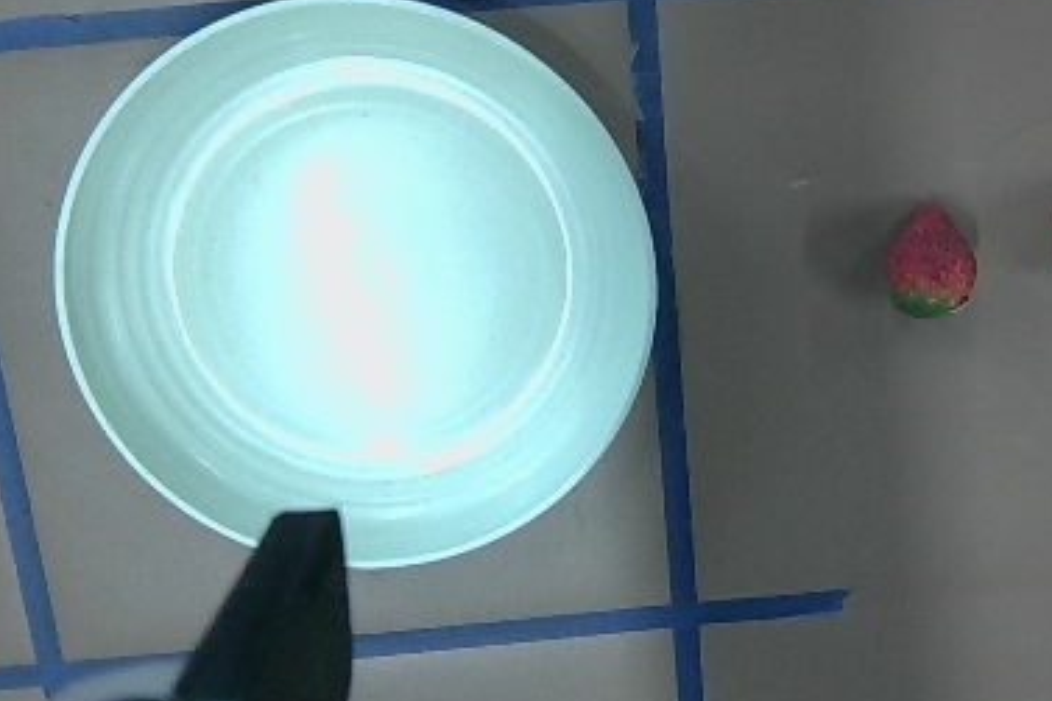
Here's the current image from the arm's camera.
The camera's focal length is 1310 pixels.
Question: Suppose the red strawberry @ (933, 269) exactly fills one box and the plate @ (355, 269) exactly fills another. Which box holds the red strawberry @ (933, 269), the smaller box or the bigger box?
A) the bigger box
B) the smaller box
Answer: B)

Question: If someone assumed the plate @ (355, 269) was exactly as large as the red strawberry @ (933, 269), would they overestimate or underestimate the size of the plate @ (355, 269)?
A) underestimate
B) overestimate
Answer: A)

